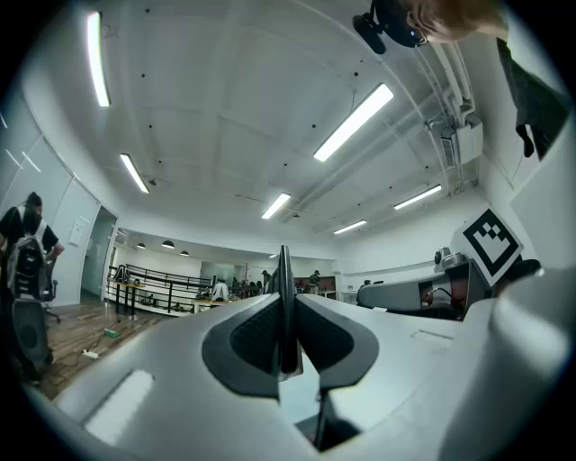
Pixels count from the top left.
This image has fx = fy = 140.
- Is it more than 22 feet from the camera to the spot at pixel (364, 206)?
= No.
- camera to the spot at pixel (264, 209) distance pls
Give it in feet. Digits only.
= 15
- Estimate the camera's range to the spot at pixel (198, 175). Give it in feet. Digits only.
= 10
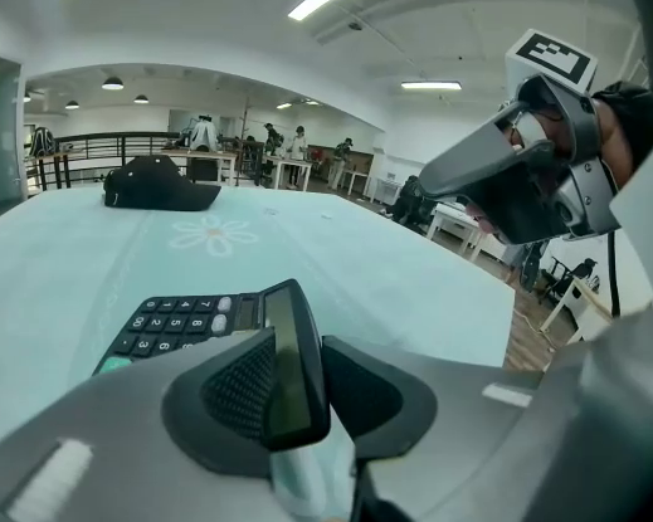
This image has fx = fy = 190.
- Is it more than 0.51 feet from the camera to the spot at pixel (395, 279)?
= Yes.
- camera to the spot at pixel (350, 152) distance pls
Give it in feet. Digits only.
= 19
- Estimate the camera's range to the spot at pixel (287, 72). Give it in feet. Digits only.
= 9
